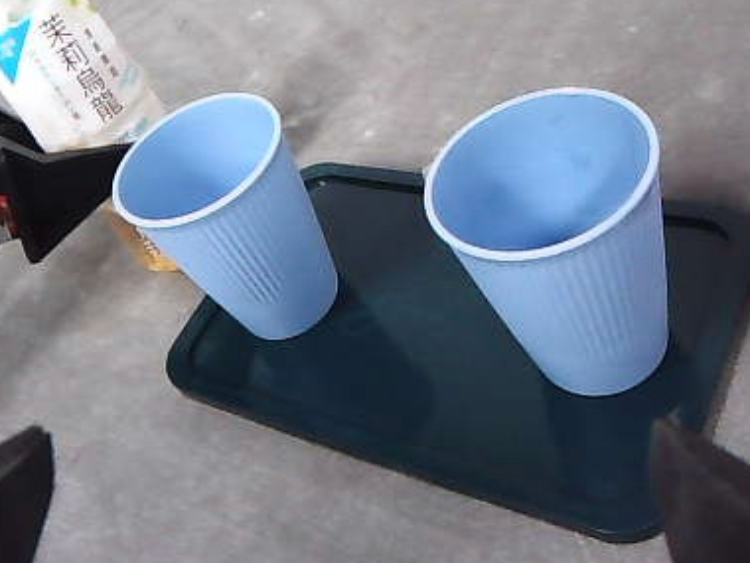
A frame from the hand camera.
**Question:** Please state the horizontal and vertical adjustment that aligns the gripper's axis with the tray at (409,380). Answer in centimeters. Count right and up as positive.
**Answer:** [3, -13]

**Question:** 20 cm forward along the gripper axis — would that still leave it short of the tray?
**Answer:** Yes.

